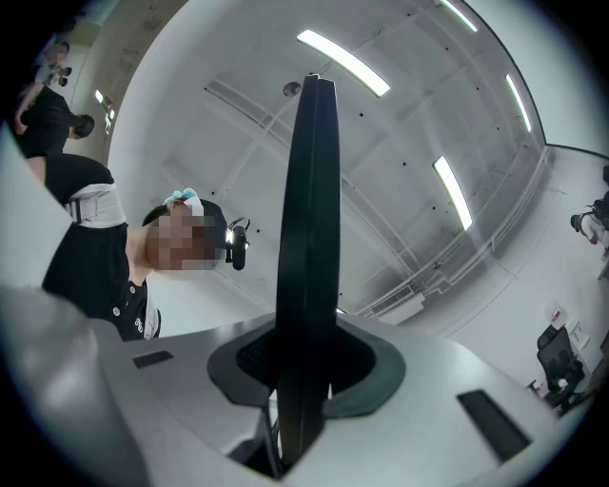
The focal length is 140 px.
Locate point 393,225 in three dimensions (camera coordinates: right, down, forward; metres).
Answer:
(1.554, -0.319, 2.422)

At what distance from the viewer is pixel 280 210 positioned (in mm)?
2357

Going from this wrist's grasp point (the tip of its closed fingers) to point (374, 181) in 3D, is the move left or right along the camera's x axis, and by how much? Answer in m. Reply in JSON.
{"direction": "right", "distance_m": 1.083}

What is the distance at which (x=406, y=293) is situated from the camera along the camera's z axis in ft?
7.316

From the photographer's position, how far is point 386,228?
2354mm

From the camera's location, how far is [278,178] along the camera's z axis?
2133 millimetres

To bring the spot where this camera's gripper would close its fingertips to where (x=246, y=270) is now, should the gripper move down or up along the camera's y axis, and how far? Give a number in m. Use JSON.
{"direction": "down", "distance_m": 0.528}

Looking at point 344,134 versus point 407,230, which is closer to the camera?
point 344,134

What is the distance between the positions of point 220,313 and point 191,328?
0.628 meters

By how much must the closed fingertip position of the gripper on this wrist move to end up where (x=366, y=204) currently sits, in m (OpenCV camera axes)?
(0.944, -0.690, 2.094)

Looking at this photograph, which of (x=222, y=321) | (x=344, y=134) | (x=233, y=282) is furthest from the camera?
(x=233, y=282)

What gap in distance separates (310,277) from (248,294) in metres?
3.374

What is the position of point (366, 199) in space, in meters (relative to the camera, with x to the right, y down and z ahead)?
(0.887, -0.676, 2.073)

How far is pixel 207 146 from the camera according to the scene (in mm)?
1925

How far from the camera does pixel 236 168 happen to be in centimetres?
208.7

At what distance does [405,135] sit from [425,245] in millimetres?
2158

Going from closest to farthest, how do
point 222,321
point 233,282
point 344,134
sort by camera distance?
point 344,134 → point 222,321 → point 233,282

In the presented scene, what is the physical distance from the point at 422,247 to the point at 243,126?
3.996 m

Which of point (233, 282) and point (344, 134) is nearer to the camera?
point (344, 134)

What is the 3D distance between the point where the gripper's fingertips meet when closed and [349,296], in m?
3.271

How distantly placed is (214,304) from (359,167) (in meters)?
3.678

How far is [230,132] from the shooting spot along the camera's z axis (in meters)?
1.824

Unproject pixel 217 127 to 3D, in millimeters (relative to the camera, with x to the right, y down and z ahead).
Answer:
(-1538, -1938, 1781)

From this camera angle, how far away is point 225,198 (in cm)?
228.7

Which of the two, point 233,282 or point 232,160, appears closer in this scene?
point 232,160

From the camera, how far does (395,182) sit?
2.121m

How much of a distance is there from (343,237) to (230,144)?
97.72 inches
